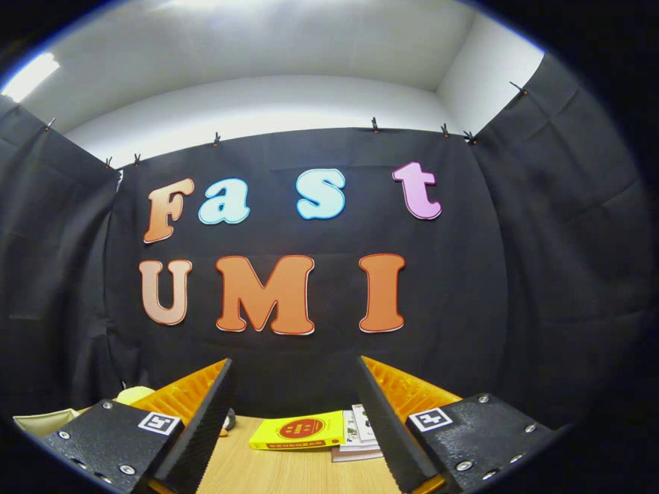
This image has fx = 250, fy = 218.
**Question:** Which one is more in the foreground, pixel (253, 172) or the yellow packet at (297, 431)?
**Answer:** yellow packet at (297, 431)

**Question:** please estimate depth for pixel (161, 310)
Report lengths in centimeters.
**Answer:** 81.2

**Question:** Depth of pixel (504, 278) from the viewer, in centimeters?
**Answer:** 84.2

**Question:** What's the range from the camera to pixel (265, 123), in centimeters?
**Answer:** 118.7

